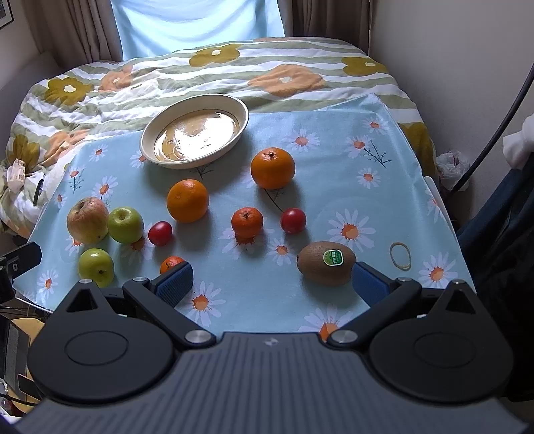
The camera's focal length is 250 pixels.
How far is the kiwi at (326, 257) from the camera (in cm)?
27.3
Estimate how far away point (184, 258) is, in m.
0.303
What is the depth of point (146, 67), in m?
1.049
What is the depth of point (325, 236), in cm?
31.1
